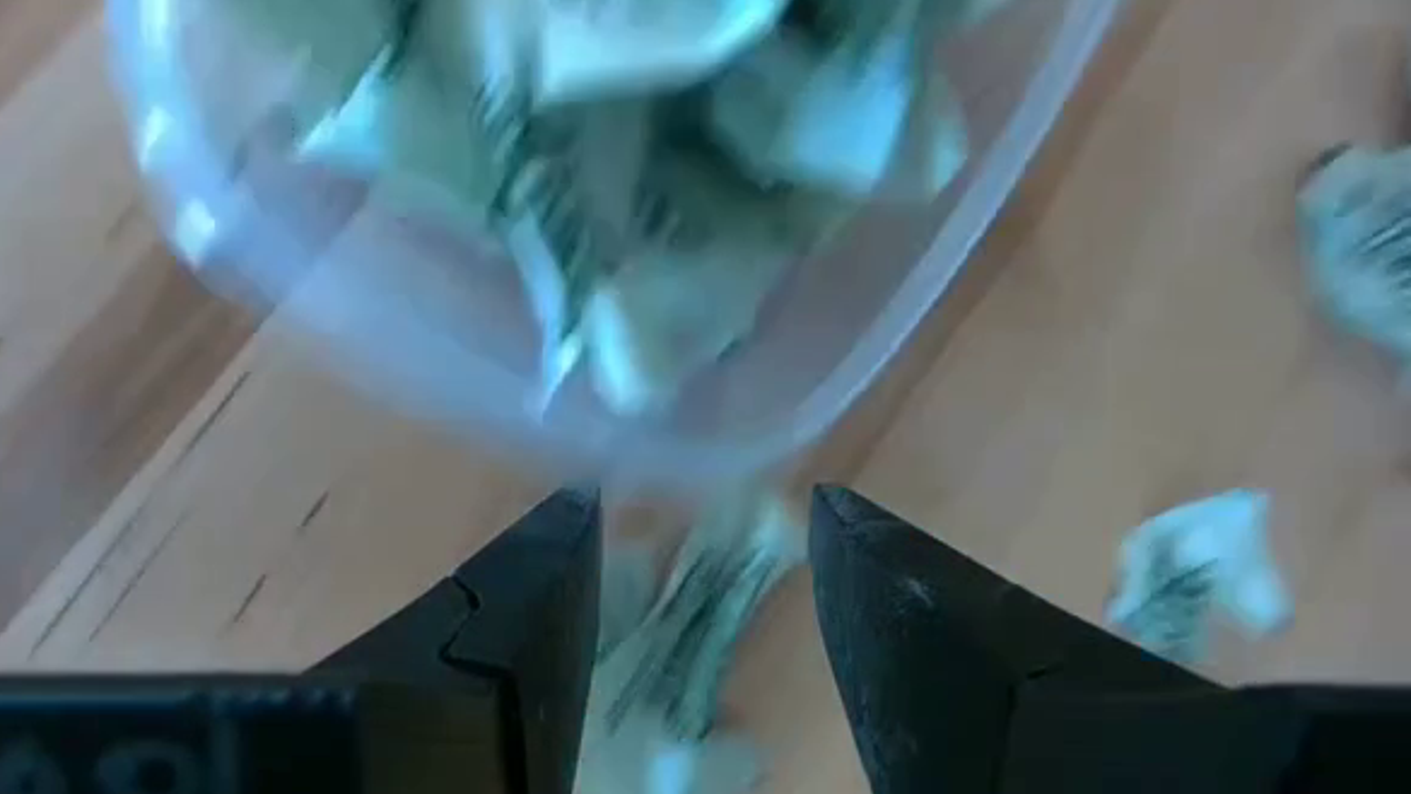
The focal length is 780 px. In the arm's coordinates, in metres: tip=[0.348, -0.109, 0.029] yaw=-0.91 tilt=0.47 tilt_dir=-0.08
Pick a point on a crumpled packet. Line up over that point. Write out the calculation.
Crumpled packet: at (688, 635)
Spot straight below the gripper: (648, 496)
Gap right in the picture ≈ 0.003 m
Gap up in the picture ≈ -0.022 m
Picture right, in the arm's axes = (cos(yaw), sin(yaw)) = (cos(-0.91), sin(-0.91)) = (0.614, -0.790)
Picture up, in the arm's axes = (-sin(yaw), cos(yaw)) = (0.790, 0.614)
Move = gap right × picture right + gap up × picture up = 0.003 × (0.614, -0.790) + (-0.022) × (0.790, 0.614) = (-0.016, -0.016) m
New position = tip + move = (0.348, -0.109) + (-0.016, -0.016) = (0.332, -0.125) m
Length of the move = √((-0.016)² + (-0.016)²) = 0.023 m
Lined up before moving (within 0.02 m)? 0.023 ≥ 0.02, so no
